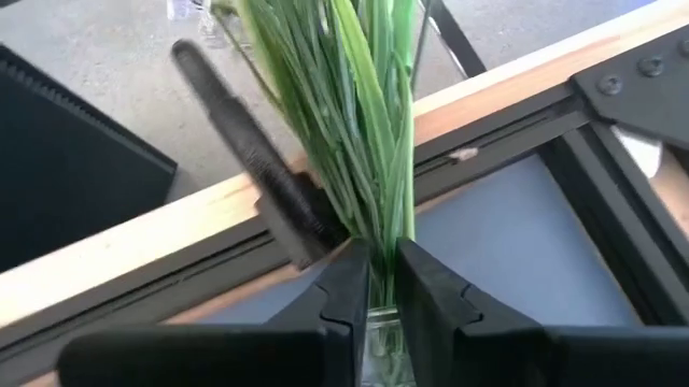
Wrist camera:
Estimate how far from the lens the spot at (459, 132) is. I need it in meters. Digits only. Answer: 0.135
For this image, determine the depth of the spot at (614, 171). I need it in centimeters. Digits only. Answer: 13.3
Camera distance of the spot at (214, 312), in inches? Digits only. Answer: 5.4
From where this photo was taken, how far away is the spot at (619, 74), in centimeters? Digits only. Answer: 13.4
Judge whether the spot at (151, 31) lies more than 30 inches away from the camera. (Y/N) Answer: Y.
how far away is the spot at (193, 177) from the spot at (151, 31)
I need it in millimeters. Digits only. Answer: 516
